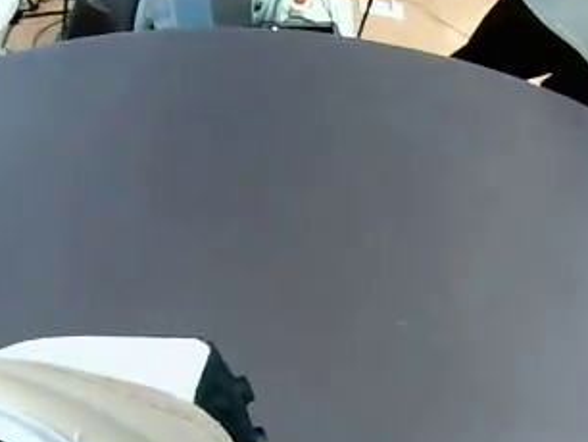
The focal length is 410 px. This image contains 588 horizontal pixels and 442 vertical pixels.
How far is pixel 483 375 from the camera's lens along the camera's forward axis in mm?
371

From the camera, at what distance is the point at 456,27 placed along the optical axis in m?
1.482

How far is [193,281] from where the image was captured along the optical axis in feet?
1.190

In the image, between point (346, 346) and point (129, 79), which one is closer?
point (346, 346)

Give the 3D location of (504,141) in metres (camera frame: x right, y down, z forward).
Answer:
(0.254, -0.110, 0.446)

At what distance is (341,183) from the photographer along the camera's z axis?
0.403 metres

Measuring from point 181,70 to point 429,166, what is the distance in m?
0.285

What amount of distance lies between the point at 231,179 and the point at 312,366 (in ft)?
0.633

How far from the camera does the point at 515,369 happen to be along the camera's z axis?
0.377m

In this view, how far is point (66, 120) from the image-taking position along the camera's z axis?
39.3 cm

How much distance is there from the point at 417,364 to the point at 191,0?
739mm

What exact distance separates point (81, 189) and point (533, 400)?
0.539 metres

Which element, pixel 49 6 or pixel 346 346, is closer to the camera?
pixel 346 346

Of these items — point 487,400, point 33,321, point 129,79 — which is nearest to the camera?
point 33,321

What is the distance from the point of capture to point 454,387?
14.34 inches

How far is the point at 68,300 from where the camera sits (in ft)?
1.130

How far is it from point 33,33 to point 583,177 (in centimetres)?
179.8

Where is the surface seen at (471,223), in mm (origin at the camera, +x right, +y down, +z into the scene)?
(191, -5, 411)

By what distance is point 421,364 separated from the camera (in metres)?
0.366

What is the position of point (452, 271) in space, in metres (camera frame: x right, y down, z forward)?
(0.163, 0.046, 0.394)

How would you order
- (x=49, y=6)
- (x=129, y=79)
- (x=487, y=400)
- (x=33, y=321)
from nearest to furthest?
(x=33, y=321) < (x=487, y=400) < (x=129, y=79) < (x=49, y=6)

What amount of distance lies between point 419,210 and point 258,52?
9.65 inches

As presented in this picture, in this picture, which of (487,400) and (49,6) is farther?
(49,6)
